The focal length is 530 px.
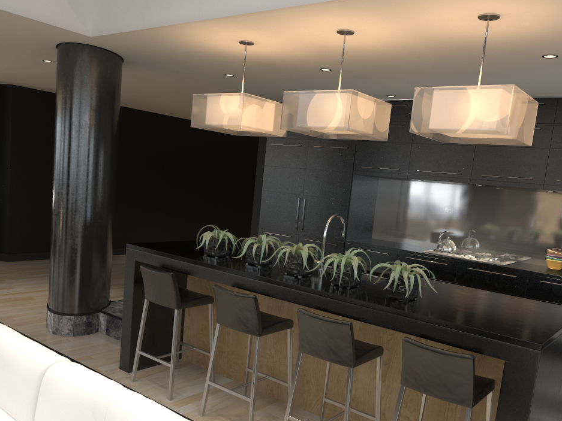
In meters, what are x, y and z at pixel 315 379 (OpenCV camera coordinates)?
(0.25, 1.25, 3.83)

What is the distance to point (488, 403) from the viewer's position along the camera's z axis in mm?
2829

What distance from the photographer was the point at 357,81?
213 inches

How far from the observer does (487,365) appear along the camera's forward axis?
3.09 m

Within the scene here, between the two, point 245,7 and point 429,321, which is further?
point 245,7

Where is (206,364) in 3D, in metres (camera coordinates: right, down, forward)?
(-0.66, 1.35, 4.53)

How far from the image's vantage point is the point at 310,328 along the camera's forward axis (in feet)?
10.0

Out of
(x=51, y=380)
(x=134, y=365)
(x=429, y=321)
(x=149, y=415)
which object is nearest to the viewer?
(x=149, y=415)

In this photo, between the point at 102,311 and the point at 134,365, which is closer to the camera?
the point at 134,365

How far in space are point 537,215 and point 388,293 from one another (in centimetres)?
359

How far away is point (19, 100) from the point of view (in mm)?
8265

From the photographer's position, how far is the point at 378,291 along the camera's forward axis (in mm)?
3264

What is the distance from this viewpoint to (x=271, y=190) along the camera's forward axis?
734 cm

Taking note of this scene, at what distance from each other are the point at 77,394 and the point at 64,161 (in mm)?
3312

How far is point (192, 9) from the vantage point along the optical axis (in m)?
3.83

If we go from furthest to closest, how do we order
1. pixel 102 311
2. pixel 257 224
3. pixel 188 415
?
pixel 257 224, pixel 102 311, pixel 188 415

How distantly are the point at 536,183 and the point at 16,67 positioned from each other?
605cm

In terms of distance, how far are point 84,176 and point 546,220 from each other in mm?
4860

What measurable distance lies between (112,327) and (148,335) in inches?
35.9

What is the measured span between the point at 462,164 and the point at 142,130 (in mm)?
6395

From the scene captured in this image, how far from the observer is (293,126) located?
11.9 feet

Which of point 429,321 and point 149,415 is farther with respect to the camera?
point 429,321

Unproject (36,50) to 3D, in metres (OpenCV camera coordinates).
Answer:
(-2.42, -1.58, 5.37)
